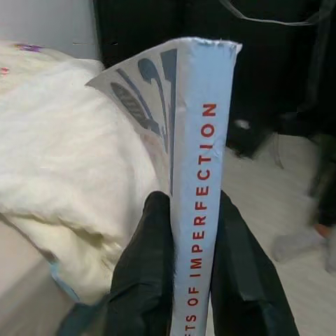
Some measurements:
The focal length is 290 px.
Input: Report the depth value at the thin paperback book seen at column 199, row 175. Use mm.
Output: approximately 66 mm
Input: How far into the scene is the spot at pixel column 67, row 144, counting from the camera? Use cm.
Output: approximately 62.2 cm
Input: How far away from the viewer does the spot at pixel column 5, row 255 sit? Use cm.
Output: approximately 45.4 cm
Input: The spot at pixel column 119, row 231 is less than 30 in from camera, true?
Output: yep
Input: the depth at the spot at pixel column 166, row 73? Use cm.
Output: approximately 7.0 cm
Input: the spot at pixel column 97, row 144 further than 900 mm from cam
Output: nope
